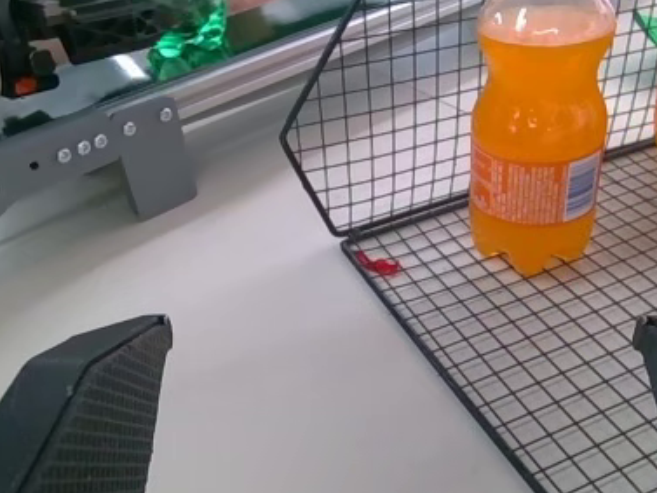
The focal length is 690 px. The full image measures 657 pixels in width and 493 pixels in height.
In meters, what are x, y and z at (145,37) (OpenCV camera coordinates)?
(-0.106, -0.121, 0.408)

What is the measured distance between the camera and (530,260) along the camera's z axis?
0.338 meters

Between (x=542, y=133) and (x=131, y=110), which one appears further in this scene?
(x=131, y=110)

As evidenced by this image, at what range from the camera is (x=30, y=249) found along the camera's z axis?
417 mm

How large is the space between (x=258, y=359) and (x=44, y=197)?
237mm

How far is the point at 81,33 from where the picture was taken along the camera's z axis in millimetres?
384

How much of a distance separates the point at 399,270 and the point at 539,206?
0.080 m

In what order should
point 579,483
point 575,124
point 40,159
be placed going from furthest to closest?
point 40,159
point 575,124
point 579,483

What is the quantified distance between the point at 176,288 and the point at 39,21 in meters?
0.155

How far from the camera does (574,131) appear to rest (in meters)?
0.299

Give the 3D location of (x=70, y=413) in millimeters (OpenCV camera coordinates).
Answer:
(-26, 17, 68)

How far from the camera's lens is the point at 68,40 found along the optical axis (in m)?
0.379

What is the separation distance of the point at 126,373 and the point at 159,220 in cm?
35.8

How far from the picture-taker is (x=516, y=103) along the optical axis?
0.299m

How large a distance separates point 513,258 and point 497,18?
4.53 inches

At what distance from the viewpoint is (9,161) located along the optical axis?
366 mm

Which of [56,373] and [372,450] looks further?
[372,450]

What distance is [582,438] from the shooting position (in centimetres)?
25.9

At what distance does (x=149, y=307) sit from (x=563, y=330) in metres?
0.207

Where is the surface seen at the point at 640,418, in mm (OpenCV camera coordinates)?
(124, 68, 263)

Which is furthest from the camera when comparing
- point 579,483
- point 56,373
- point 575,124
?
point 575,124

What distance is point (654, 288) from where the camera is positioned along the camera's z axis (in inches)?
12.88
